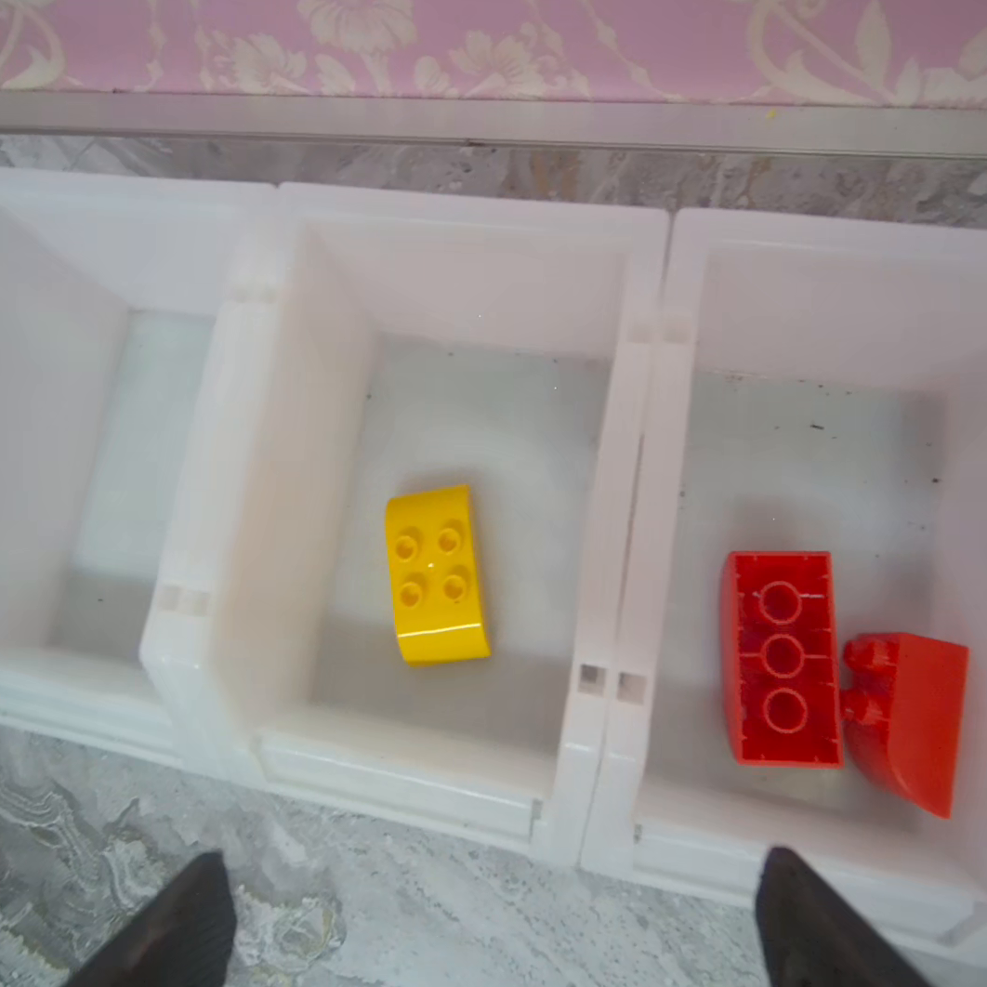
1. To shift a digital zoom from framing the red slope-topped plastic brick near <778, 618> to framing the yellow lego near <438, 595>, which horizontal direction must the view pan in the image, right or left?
Left.
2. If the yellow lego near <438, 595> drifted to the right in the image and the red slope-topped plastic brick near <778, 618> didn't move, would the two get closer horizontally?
Yes.
